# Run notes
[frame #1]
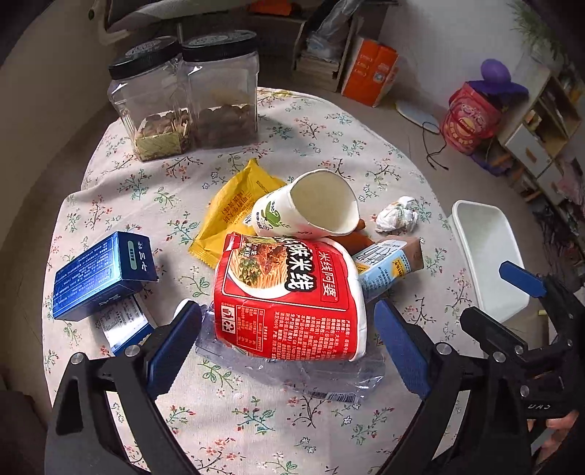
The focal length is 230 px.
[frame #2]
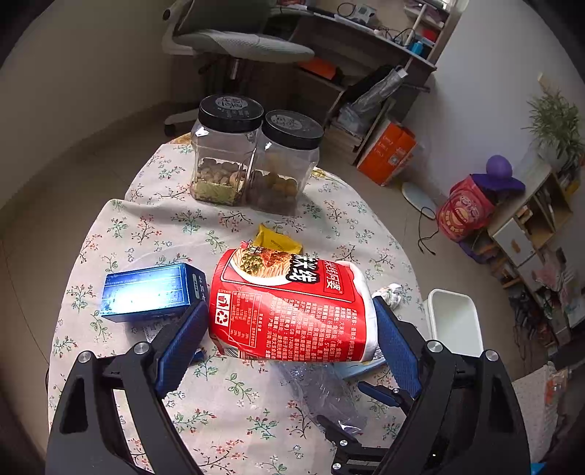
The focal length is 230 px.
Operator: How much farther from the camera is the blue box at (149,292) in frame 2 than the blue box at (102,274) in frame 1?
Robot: 2.3 in.
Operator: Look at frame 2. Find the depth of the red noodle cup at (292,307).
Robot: 4.1 in.
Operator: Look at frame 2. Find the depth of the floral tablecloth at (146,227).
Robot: 11.9 in.
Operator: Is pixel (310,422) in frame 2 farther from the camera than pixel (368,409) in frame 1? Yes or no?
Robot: Yes.
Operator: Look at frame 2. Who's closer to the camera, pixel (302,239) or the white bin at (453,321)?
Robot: Pixel (302,239).
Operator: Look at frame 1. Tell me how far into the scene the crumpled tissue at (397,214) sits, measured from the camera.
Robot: 9.6 in.
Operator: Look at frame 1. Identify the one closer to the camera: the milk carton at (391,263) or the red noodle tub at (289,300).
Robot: The red noodle tub.
